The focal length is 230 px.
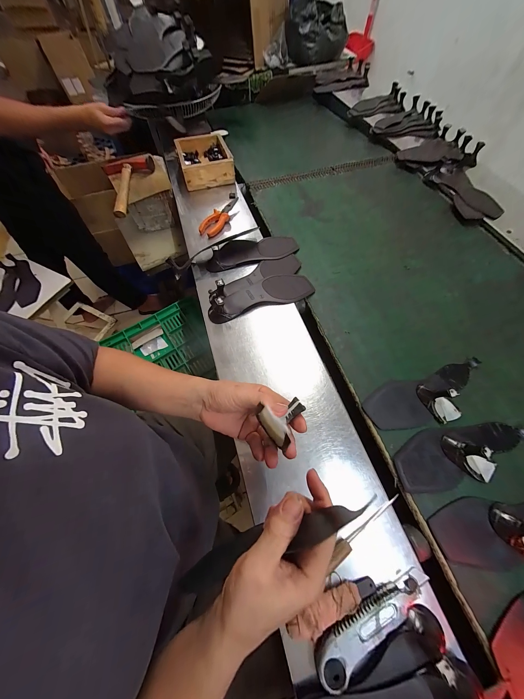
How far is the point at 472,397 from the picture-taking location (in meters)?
0.419

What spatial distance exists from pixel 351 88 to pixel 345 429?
157.9 centimetres

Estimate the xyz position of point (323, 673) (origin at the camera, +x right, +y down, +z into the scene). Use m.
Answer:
(0.067, 0.351, 0.245)

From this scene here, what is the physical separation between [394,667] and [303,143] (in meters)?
1.590

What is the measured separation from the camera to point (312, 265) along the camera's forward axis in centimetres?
57.4

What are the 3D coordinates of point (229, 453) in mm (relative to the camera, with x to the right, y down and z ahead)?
(-77, 249, 540)

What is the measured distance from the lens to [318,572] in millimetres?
179

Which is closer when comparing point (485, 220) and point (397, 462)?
point (397, 462)

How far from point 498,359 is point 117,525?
2.187ft

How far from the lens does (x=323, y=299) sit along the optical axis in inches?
20.56

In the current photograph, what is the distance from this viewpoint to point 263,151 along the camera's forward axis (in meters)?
1.080

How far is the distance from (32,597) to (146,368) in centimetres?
23.0

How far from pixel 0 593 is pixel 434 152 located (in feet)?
4.379

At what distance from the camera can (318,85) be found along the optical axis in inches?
44.52

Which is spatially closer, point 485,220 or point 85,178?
point 485,220

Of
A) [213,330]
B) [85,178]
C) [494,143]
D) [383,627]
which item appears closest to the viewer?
[383,627]

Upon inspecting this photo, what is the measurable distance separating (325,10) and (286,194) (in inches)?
52.43

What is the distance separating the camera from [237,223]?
0.638m

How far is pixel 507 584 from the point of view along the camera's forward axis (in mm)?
303

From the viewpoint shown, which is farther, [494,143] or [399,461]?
[494,143]

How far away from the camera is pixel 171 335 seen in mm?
730

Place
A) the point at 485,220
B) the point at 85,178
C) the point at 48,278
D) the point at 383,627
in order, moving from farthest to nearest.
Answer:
the point at 85,178 > the point at 48,278 > the point at 485,220 > the point at 383,627

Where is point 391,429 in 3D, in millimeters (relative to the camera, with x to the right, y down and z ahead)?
(225, 140, 393)
